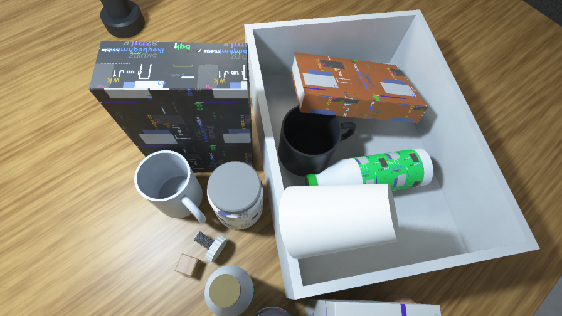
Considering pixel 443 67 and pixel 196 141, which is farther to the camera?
pixel 443 67

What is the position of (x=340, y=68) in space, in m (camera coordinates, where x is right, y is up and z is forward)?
(0.098, 0.149, 0.507)

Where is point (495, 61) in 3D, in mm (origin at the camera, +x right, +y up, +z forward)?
(453, 203, 644)

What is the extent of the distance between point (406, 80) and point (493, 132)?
0.694 feet

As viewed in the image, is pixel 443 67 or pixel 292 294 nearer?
pixel 292 294

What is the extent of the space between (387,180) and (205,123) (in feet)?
0.909

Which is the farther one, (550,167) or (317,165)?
(550,167)

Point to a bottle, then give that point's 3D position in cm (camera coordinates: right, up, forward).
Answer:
(379, 170), at (14.6, -1.9, 45.5)

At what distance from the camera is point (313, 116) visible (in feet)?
1.640

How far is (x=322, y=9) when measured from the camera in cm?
67.5

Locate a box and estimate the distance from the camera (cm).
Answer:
(179,98), 31.2 cm

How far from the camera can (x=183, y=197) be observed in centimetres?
40.1

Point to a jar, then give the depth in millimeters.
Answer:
(236, 194), 382 millimeters

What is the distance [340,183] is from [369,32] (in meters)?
0.276

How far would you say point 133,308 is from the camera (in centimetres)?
41.8

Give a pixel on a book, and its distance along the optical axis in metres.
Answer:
[354,89], 0.462 metres

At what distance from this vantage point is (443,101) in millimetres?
478

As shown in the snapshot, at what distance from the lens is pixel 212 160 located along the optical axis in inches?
18.01

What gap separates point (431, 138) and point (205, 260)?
418 mm

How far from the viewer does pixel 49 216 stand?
46.0cm

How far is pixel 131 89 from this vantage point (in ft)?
0.971
